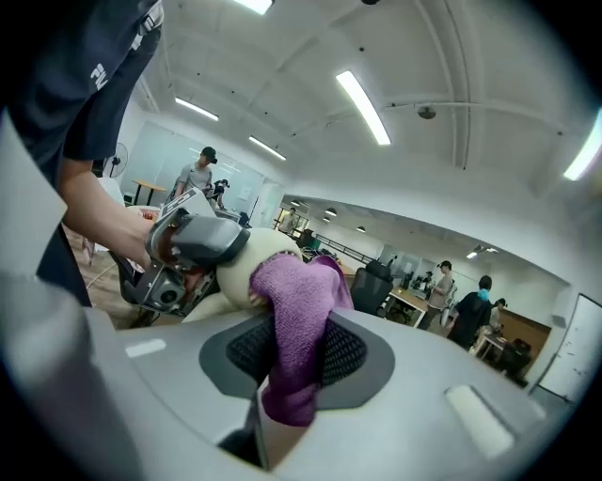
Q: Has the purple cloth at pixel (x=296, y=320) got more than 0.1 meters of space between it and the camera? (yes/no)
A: no
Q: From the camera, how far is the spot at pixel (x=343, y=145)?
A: 3.53 meters
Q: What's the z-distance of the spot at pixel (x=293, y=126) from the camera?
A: 3.50 meters
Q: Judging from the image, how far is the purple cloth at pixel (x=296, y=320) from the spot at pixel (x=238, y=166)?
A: 5.35 meters
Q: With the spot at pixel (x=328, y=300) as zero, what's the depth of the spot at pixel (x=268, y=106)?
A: 2.83 meters
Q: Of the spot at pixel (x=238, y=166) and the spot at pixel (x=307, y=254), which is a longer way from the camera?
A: the spot at pixel (x=238, y=166)
